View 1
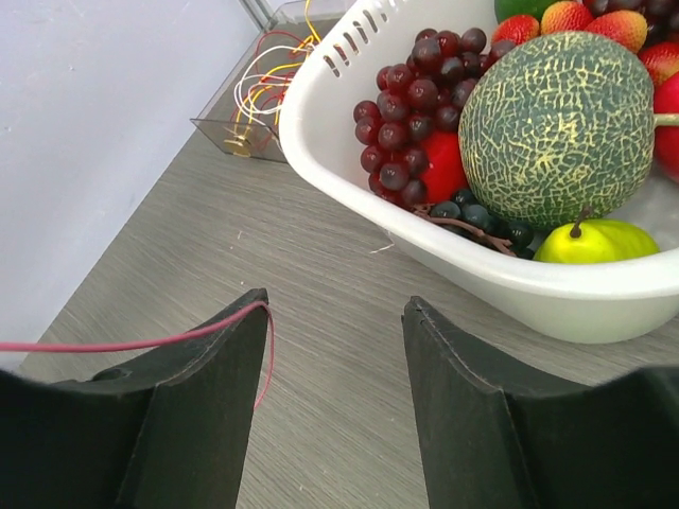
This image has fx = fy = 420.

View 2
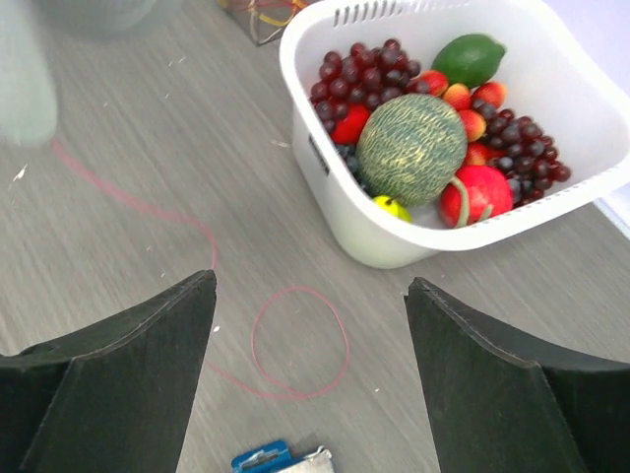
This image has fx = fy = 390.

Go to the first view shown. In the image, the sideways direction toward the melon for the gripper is right.
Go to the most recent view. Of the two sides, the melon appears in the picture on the right.
